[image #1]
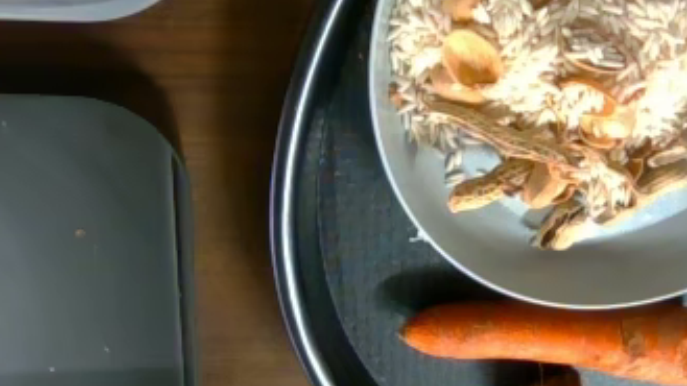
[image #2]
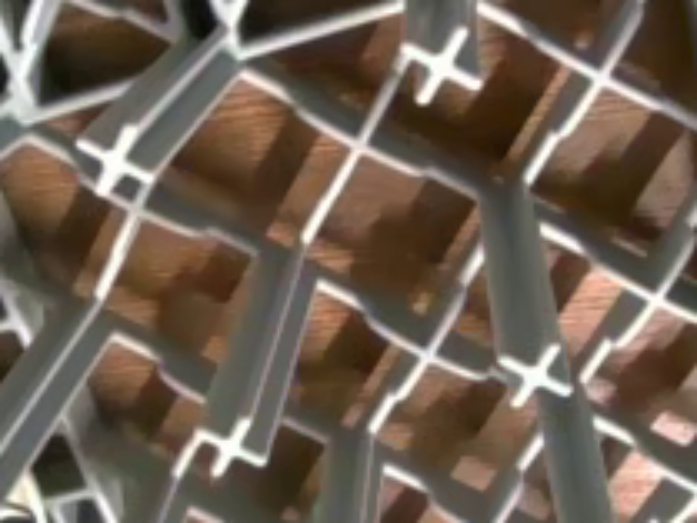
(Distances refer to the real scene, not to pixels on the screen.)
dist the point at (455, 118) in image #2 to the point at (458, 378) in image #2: 0.071 m
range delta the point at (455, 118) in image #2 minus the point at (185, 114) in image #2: 0.056 m
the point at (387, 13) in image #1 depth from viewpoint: 0.189 m
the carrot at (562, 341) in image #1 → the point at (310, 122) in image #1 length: 0.126 m
